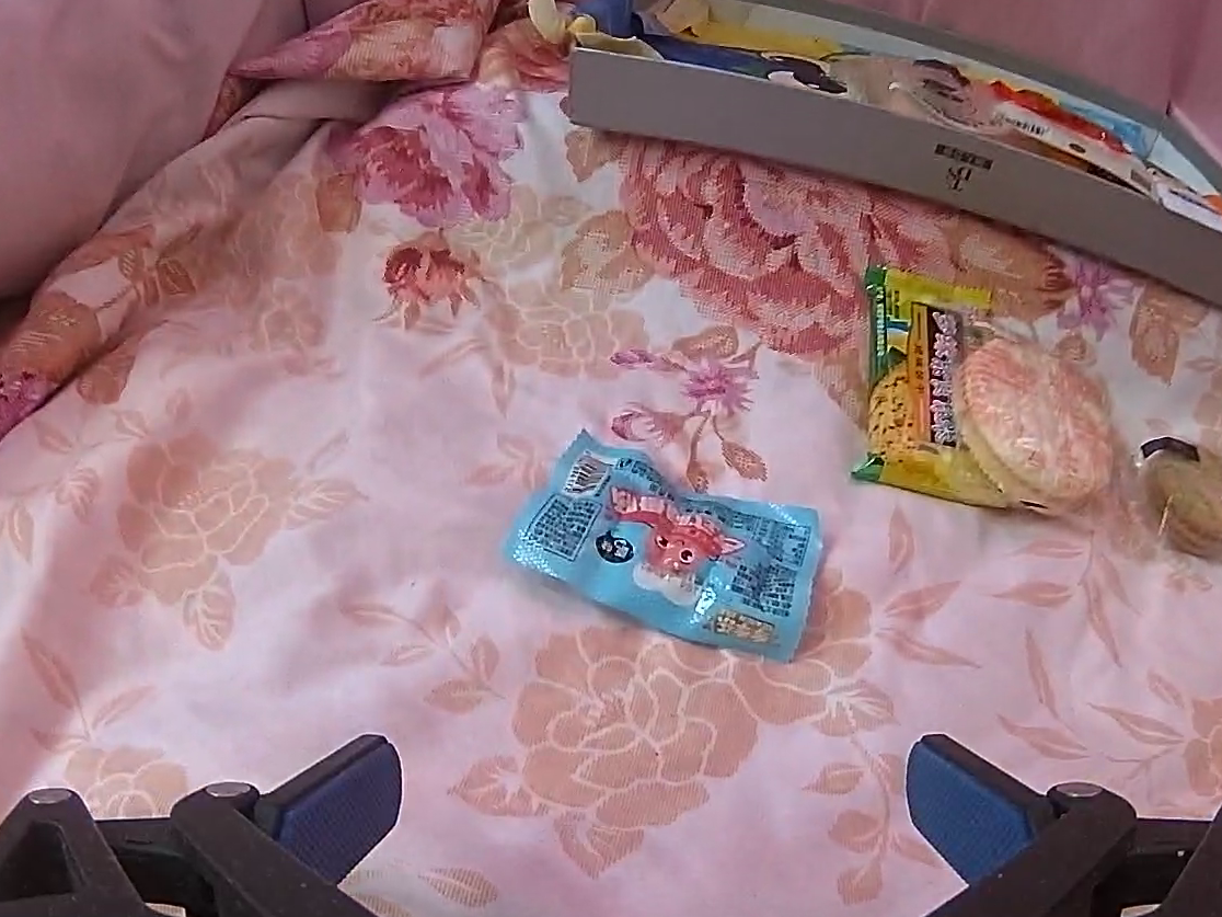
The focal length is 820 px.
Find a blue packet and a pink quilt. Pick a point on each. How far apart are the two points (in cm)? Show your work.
Blue packet: at (709, 570), depth ≈ 24.2 cm
Pink quilt: at (197, 530), depth ≈ 22.9 cm
Difference in the image plane ≈ 16.0 cm
Depth difference = 24.2 - 22.9 = 1.3 cm
Total distance = √(difference in the image plane² + depth difference²) = √(16.0² + 1.3²) = 16.1 cm
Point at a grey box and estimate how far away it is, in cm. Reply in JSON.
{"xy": [727, 111], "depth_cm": 29.9}
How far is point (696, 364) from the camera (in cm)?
31.9
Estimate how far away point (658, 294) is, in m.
0.335
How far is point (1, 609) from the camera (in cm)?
18.0
